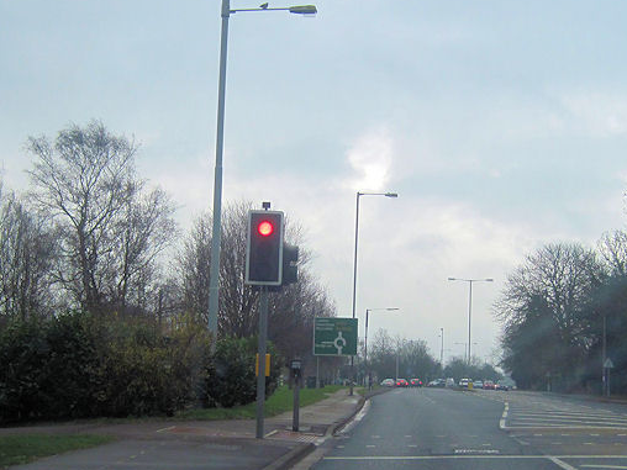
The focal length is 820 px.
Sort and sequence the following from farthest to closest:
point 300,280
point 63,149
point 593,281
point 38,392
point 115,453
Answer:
point 593,281 > point 300,280 > point 63,149 > point 38,392 > point 115,453

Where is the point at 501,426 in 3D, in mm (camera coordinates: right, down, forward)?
(5223, 5310, 22530)

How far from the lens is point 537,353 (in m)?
70.7

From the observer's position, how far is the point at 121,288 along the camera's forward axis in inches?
1533

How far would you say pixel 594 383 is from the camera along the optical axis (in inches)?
2424

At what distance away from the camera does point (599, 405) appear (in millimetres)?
40922

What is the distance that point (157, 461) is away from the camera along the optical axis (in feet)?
39.2

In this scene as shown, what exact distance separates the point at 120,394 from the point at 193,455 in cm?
708

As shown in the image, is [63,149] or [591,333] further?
[591,333]

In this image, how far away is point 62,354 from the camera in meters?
19.3

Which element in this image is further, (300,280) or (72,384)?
(300,280)

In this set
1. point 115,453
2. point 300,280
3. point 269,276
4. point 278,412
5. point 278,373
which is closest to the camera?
point 115,453

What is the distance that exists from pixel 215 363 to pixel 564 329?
167 feet

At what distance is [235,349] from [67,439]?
9899 mm

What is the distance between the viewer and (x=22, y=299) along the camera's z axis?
38.9 meters

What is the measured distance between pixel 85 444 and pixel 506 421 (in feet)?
48.6

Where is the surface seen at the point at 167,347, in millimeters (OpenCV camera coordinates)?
(-3610, 2774, 20186)

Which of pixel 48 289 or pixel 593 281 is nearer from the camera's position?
pixel 48 289

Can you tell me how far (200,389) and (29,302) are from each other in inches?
816

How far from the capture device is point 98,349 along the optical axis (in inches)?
770

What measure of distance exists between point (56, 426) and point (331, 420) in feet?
28.6

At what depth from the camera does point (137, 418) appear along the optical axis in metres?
19.3

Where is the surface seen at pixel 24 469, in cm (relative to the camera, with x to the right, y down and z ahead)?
(-380, 308, 1073)
